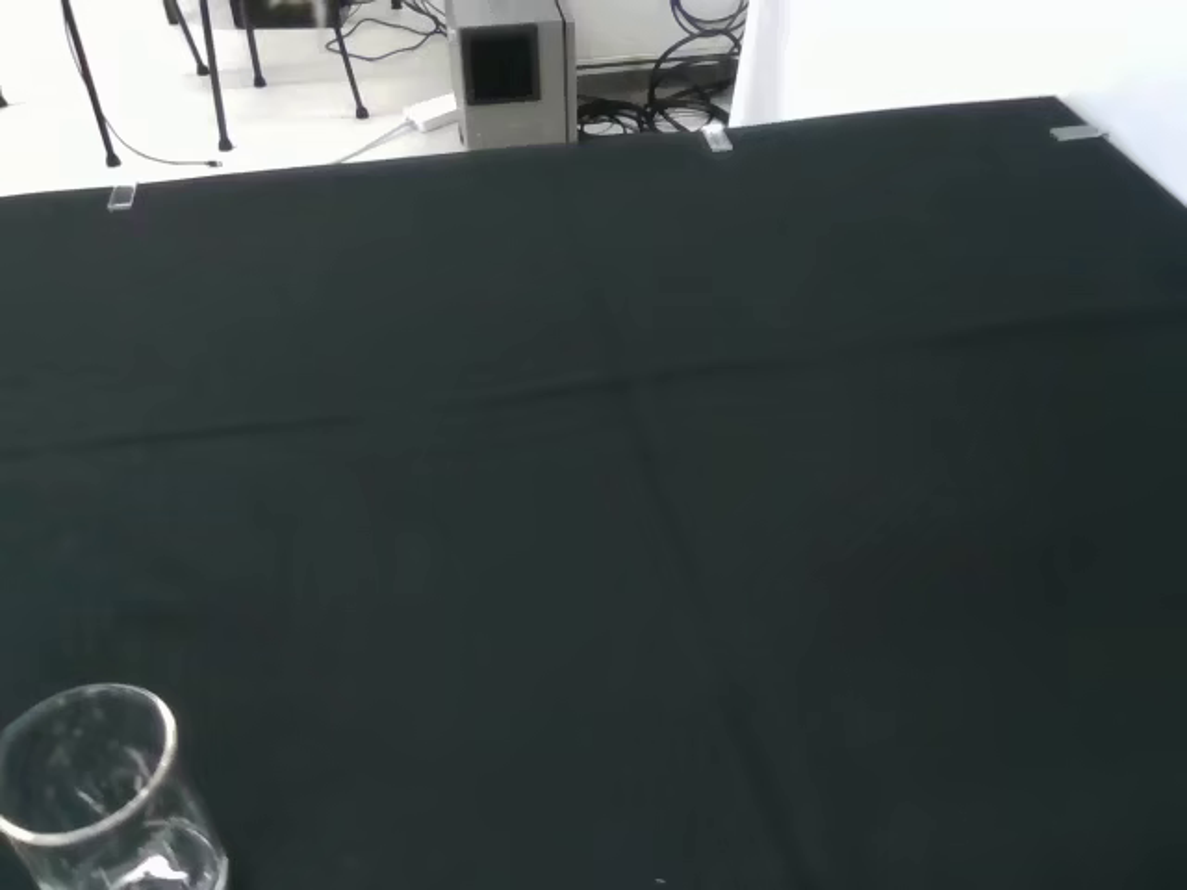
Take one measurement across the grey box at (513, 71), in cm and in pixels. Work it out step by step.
Actual size ~ 23.7 cm
Edges: (453, 74), (573, 70)
Apparent size = sqrt((573 - 453)**2 + (74 - 70)**2) = 120 px
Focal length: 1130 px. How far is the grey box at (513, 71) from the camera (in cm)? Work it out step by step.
Distance = focal length * actual size / apparent size = 1130 * 23.7 / 120 = 223.2 cm
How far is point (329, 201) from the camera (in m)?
0.911
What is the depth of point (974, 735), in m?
0.529
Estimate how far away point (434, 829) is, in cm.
49.1
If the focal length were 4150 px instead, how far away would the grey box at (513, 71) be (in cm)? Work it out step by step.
Distance = focal length * actual size / apparent size = 4150 * 23.7 / 120 = 819.6 cm
